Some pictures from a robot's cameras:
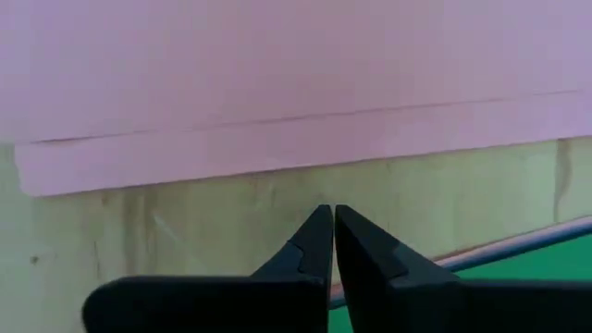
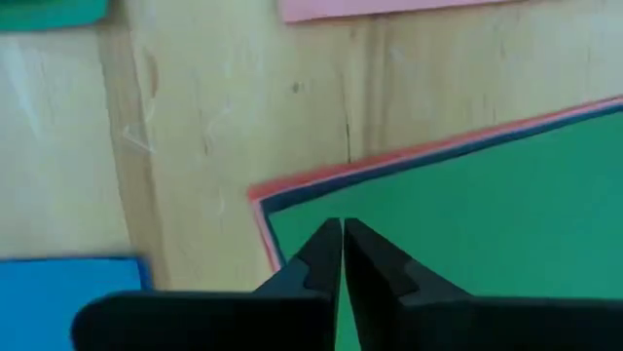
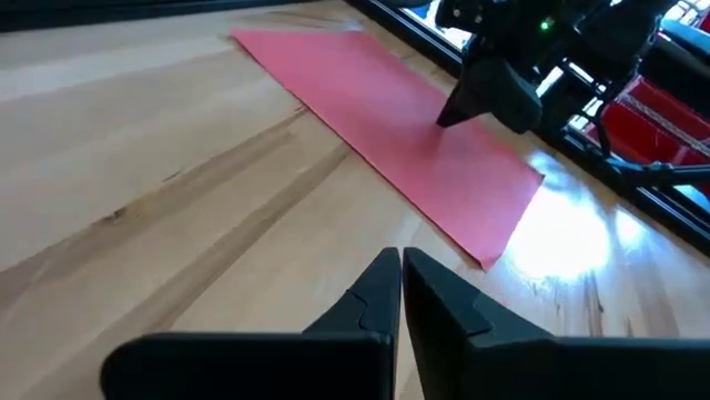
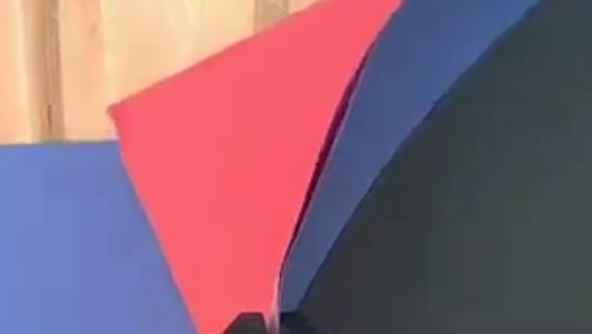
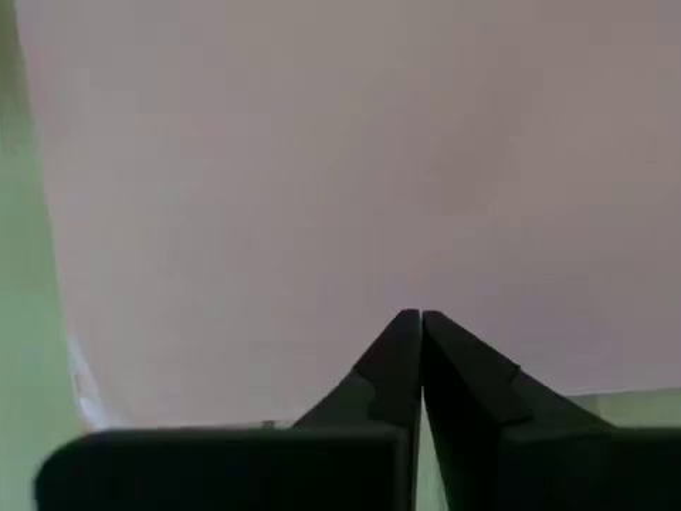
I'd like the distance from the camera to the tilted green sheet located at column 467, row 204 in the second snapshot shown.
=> About 0.146m.
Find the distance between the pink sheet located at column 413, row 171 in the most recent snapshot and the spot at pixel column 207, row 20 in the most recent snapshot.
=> 0.085m or so.
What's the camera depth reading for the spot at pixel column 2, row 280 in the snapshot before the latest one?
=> 0.302m.
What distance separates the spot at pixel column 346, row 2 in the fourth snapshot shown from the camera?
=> I'd estimate 0.258m.
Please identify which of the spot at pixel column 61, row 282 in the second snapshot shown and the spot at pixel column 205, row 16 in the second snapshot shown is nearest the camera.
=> The spot at pixel column 205, row 16 in the second snapshot shown is closest.
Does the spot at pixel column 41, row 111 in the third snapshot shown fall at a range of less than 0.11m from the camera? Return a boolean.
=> false
